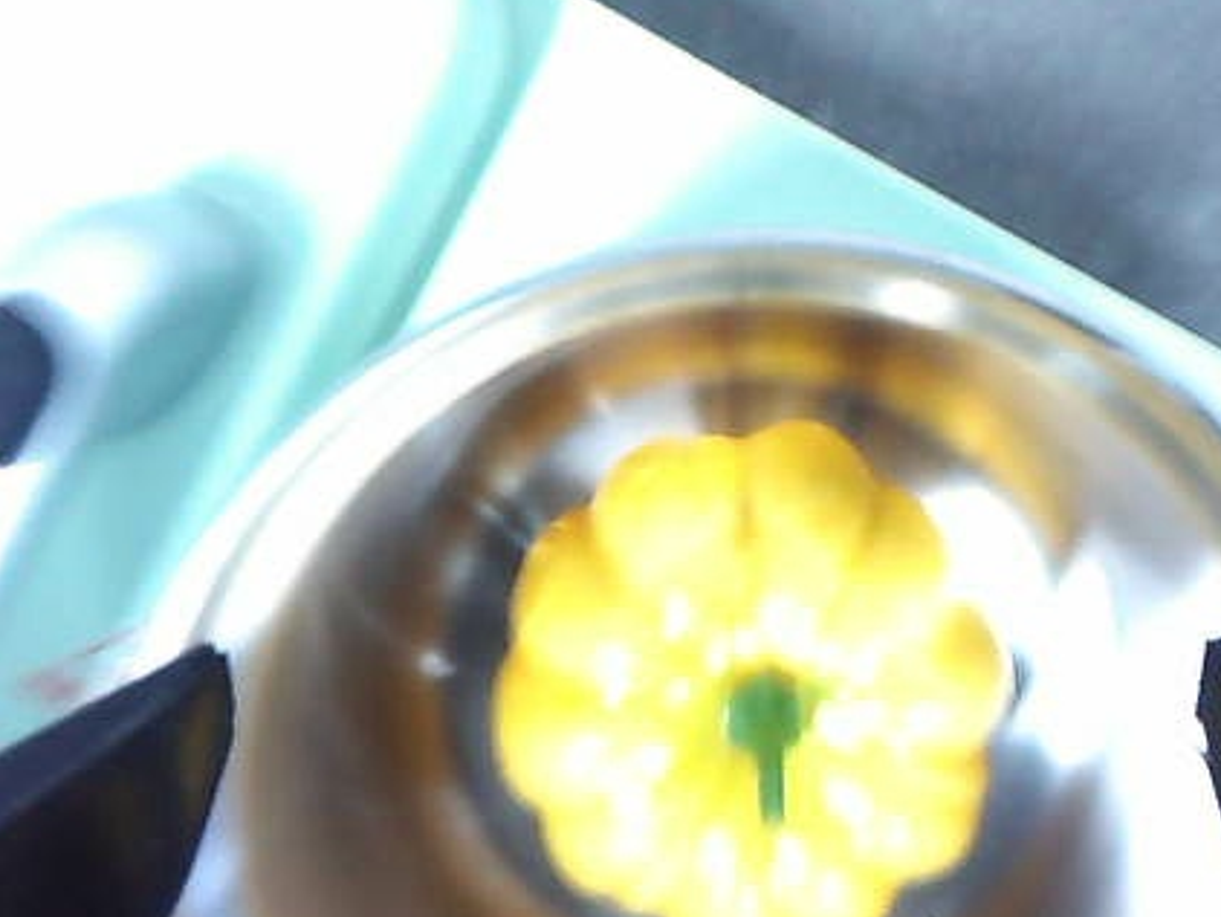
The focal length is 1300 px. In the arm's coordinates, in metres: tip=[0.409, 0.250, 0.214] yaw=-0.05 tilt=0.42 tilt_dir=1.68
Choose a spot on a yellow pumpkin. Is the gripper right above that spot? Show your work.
Yellow pumpkin: pixel (753, 733)
Going straight down, the gripper lands at: (747, 599)
Offset right in the picture ~ 0.001 m
Offset up in the picture ~ -0.019 m
Picture right, in the arm's axes = (cos(yaw), sin(yaw)) = (cos(-0.05), sin(-0.05)) = (0.999, -0.050)
Picture up, in the arm's axes = (-sin(yaw), cos(yaw)) = (0.050, 0.999)
Move = offset right * picture right + offset up * picture up = 0.001 * (0.999, -0.050) + (-0.019) * (0.050, 0.999) = (0.000, -0.019) m
New position = tip + move = (0.409, 0.250) + (0.000, -0.019) = (0.409, 0.231) m
Distance to move = sqrt(0.000**2 + (-0.019)**2) = 0.019 m
Lined up (within 0.02 m)? 0.019 < 0.02, so yes
